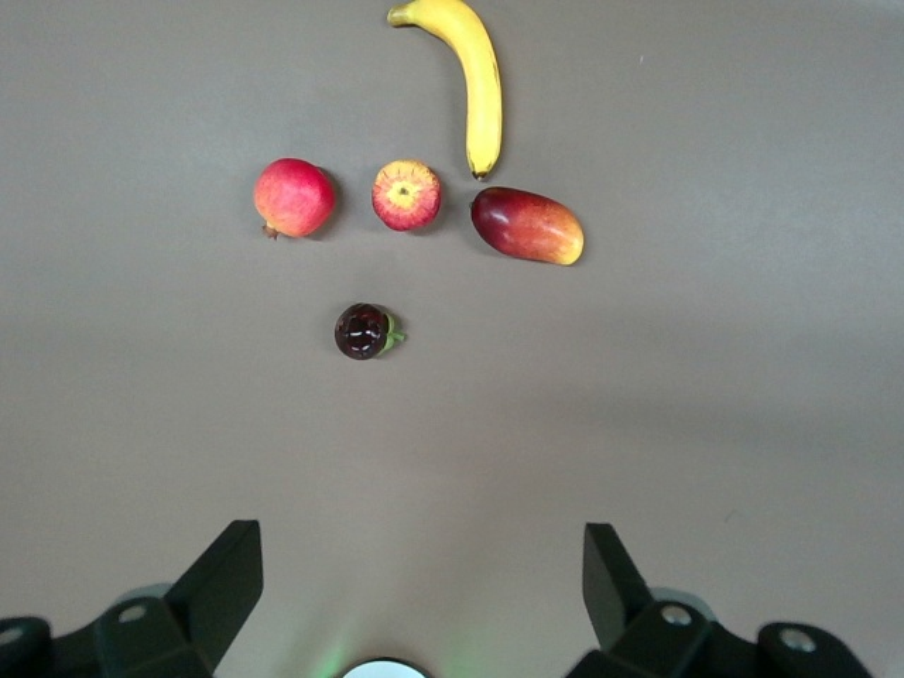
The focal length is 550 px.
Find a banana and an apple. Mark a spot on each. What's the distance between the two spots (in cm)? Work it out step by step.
Banana: pixel (485, 98), depth ~ 54.3 cm
Apple: pixel (406, 191), depth ~ 53.9 cm
Offset across the image ~ 12.3 cm
Depth offset = 54.3 - 53.9 = 0.4 cm
Total distance = sqrt(offset across the image**2 + depth offset**2) = sqrt(12.3**2 + 0.4**2) = 12.3 cm
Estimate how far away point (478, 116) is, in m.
0.548
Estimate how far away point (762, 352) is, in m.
0.613
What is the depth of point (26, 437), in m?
0.682
